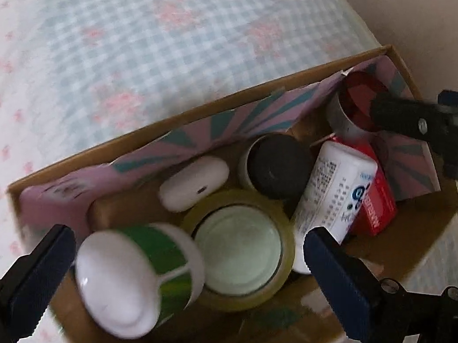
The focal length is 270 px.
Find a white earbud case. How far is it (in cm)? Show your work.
Pixel: (195, 183)
Edge pixels: (162, 204), (225, 161)
Apparent size = sqrt((225 - 162)^2 + (204 - 161)^2) = 76 px
Physical size: about 6.4 cm
Depth = focal length * physical size / apparent size = 270 * 6.4 / 76 = 22.7 cm
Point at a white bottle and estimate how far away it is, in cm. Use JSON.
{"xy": [336, 190], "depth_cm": 17.9}
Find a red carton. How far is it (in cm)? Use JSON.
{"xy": [374, 205], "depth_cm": 20.2}
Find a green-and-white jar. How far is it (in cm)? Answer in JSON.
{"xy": [138, 278], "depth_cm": 14.9}
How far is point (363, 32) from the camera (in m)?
0.303
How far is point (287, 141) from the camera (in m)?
0.211
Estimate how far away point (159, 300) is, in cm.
14.7
